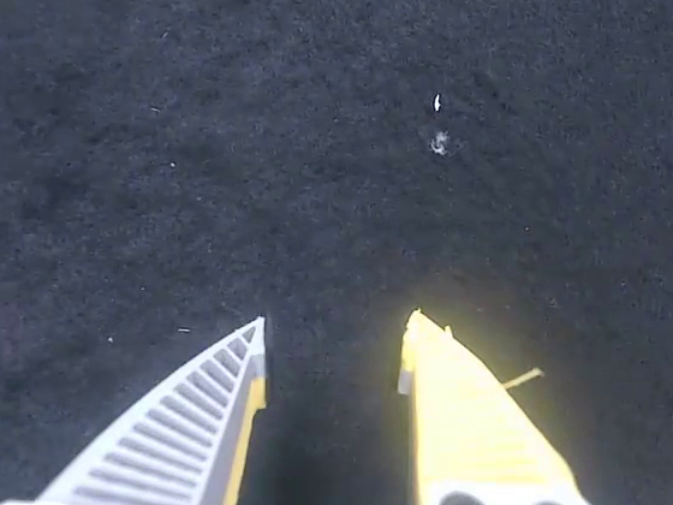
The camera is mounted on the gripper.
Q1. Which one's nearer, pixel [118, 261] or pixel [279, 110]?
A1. Pixel [118, 261]

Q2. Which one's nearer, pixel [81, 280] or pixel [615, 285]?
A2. Pixel [81, 280]

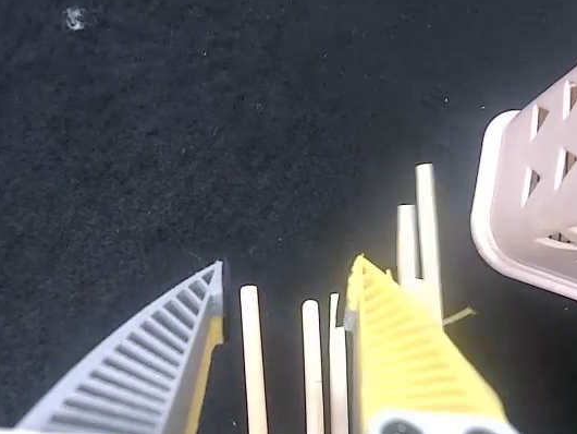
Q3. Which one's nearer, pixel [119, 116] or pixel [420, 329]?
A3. Pixel [420, 329]

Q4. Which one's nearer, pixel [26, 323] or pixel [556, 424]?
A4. Pixel [26, 323]

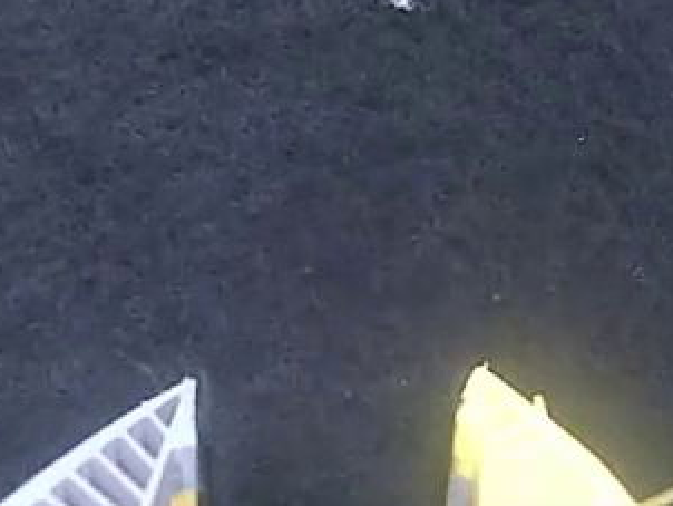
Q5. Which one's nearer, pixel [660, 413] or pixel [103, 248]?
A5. Pixel [103, 248]

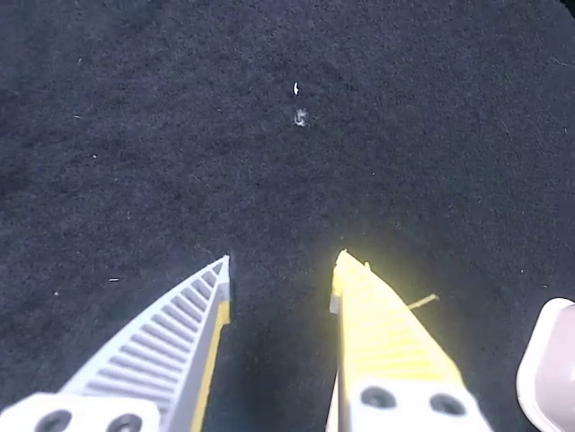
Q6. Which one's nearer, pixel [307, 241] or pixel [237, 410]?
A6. Pixel [237, 410]

